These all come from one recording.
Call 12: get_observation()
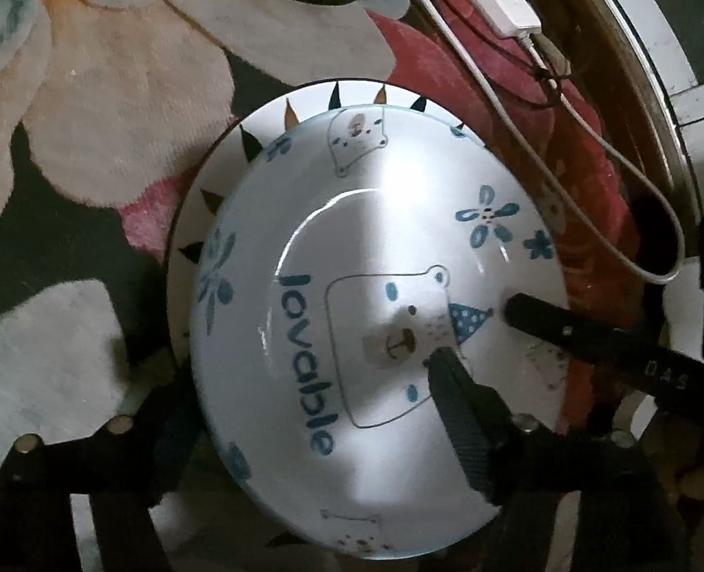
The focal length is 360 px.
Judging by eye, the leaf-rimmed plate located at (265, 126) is 129 millimeters from the camera.
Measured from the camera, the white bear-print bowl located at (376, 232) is 156 millimeters away.
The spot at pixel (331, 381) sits 140 millimeters from the camera.
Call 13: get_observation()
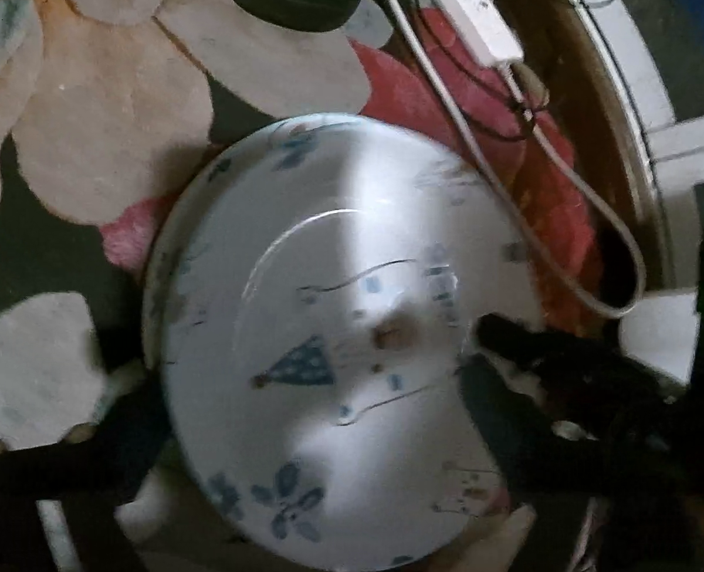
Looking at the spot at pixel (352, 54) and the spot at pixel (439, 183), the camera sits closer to the spot at pixel (439, 183).
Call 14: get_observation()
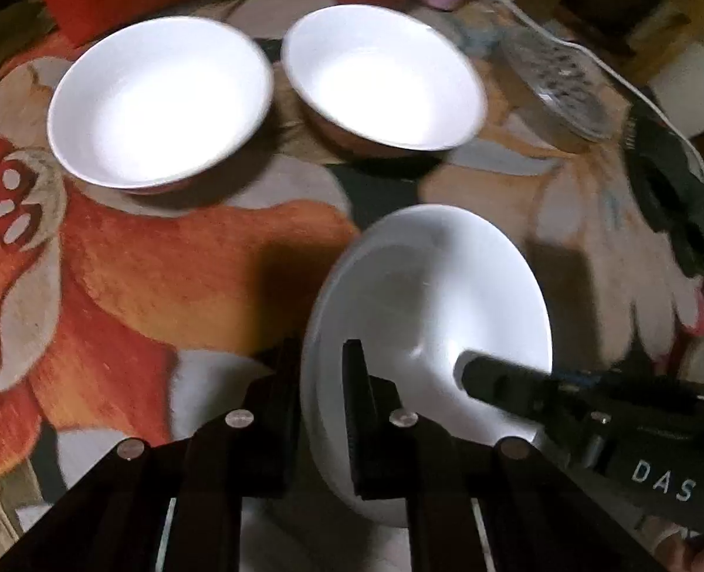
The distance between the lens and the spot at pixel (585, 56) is 366 millimeters.
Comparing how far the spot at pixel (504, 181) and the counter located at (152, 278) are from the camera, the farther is the spot at pixel (504, 181).
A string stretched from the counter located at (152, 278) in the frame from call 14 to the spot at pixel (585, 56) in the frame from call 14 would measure 589 millimeters.
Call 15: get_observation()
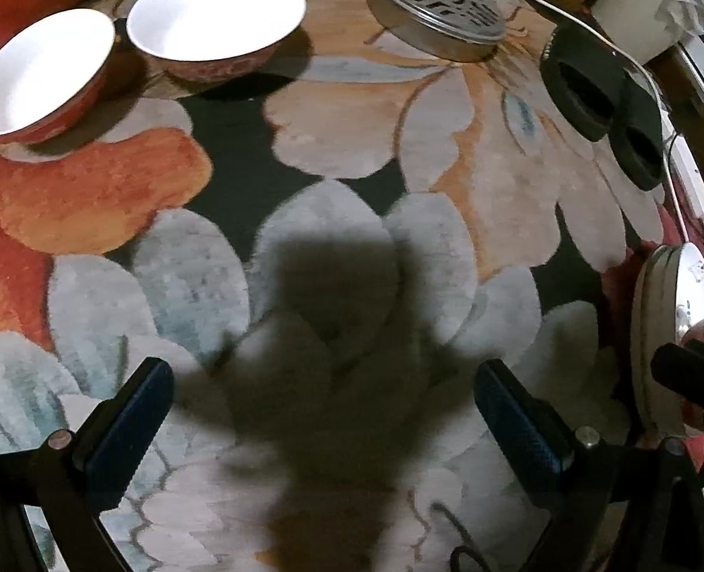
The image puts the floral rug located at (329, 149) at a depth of 213 millimeters.
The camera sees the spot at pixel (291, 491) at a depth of 168 millimeters.
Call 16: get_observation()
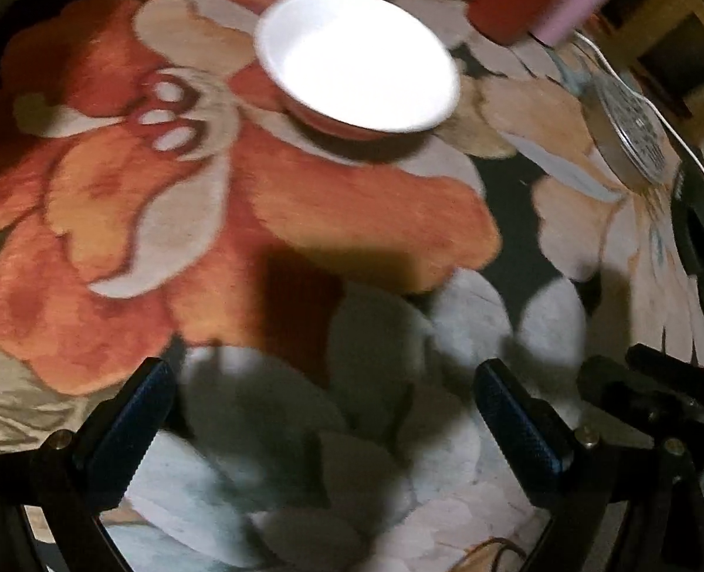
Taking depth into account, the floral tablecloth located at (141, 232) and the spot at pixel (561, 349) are 272 millimeters apart.
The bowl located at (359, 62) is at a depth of 192 millimeters.
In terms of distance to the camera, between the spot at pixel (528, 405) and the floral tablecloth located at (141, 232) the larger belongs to the floral tablecloth located at (141, 232).
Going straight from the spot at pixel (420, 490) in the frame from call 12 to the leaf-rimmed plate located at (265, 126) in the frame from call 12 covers 163 millimeters.
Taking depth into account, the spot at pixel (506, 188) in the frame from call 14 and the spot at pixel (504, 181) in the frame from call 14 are 6 millimeters apart.
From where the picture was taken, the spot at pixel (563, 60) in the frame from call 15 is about 277 millimeters away.
